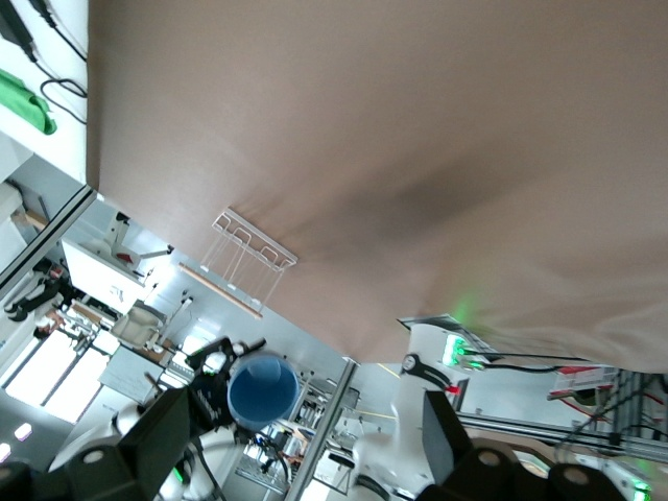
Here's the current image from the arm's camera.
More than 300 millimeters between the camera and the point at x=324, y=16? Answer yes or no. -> Yes.
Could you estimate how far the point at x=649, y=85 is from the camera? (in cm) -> 39.8 centimeters.
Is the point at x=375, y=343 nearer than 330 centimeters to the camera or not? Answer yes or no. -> Yes.
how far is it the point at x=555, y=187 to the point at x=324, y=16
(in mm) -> 375 millimeters.
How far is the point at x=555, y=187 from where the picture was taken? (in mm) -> 546 millimeters.
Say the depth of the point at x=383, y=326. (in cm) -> 122.8 centimeters.
